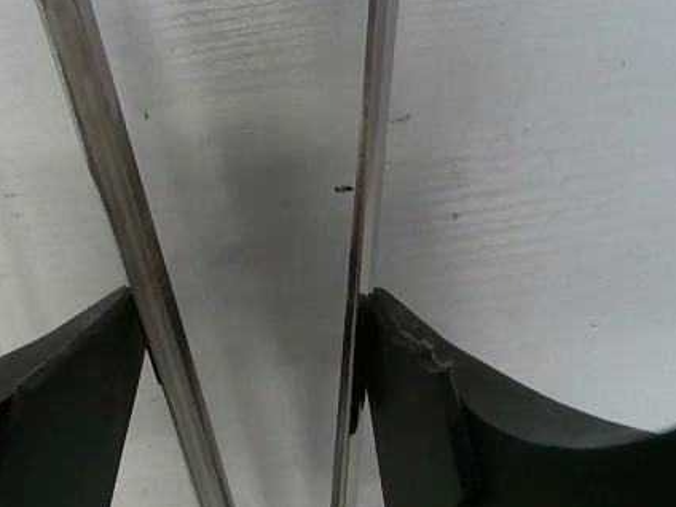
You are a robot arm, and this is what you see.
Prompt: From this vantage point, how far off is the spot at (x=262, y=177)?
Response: 6.0 inches

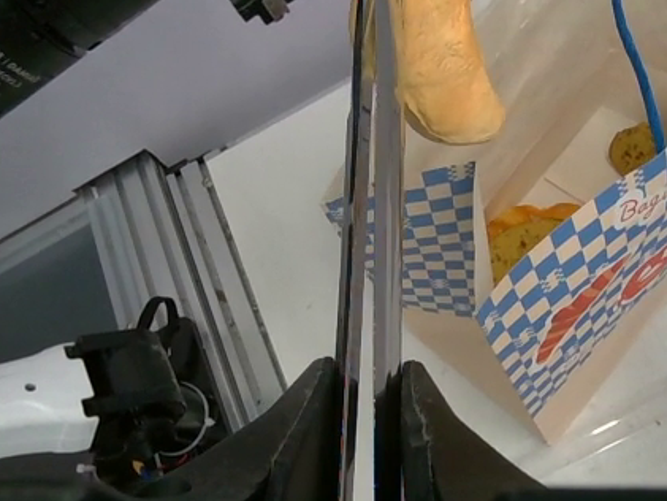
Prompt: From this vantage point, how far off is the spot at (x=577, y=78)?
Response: 19.1 inches

